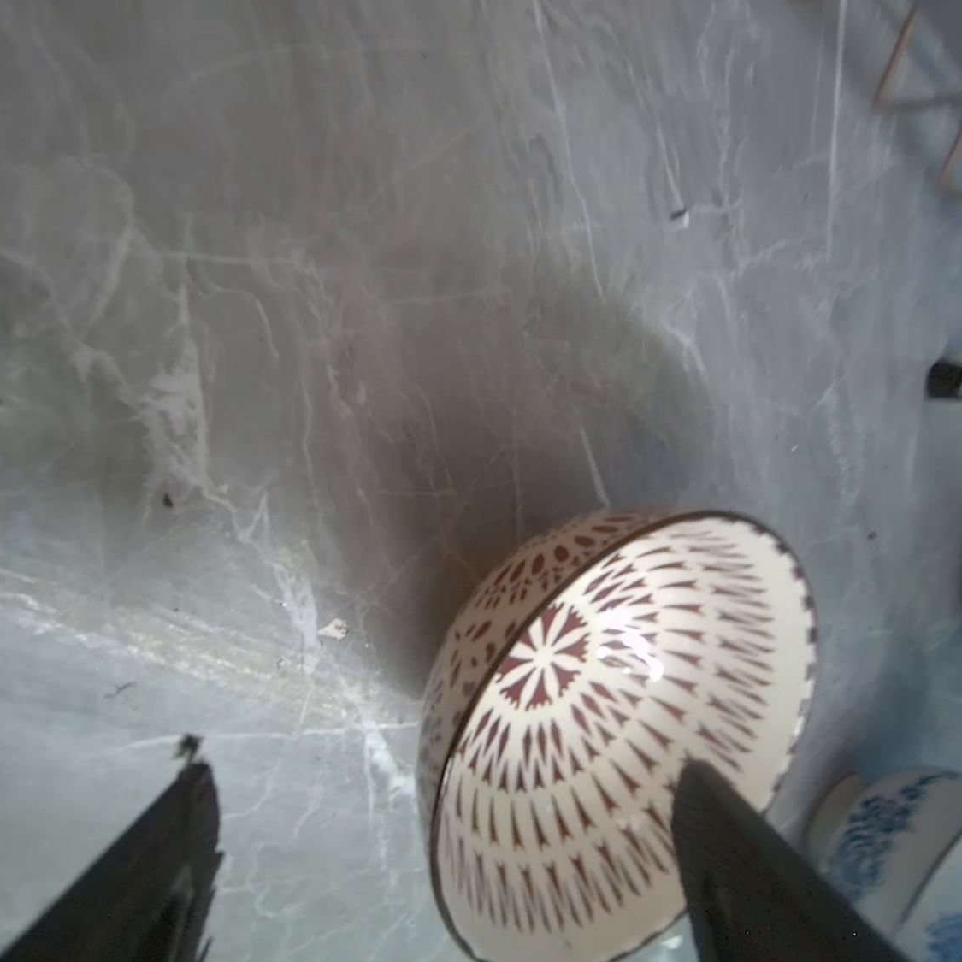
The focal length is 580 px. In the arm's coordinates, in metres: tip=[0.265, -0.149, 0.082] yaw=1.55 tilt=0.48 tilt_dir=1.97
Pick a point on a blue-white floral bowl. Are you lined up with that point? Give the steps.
Blue-white floral bowl: pixel (923, 853)
Spot straight below the gripper: (330, 600)
Error right in the image ≈ 0.233 m
Error up in the image ≈ -0.138 m
Image right, in the arm's axes = (cos(yaw), sin(yaw)) = (cos(1.55), sin(1.55)) = (0.021, 1.000)
Image up, in the arm's axes = (-sin(yaw), cos(yaw)) = (-1.000, 0.021)
Move = error right × image right + error up × image up = 0.233 × (0.021, 1.000) + (-0.138) × (-1.000, 0.021) = (0.143, 0.230) m
Goal = tip + move = (0.265, -0.149) + (0.143, 0.230) = (0.408, 0.081) m
Distance to move = √(0.143² + 0.230²) = 0.271 m
Lined up (within 0.02 m)? 0.271 ≥ 0.02, so no
